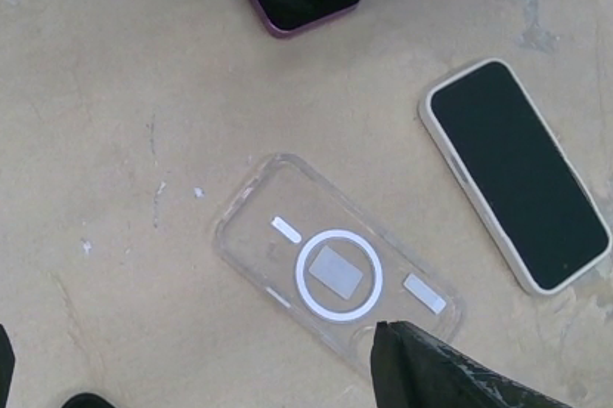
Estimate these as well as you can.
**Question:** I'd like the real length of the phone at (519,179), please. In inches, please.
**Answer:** 5.9 in.

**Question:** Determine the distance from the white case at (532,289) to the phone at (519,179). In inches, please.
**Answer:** 2.7 in.

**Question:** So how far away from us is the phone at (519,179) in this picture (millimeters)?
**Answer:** 405 mm.

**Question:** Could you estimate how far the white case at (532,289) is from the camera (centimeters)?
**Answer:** 39.8 cm.

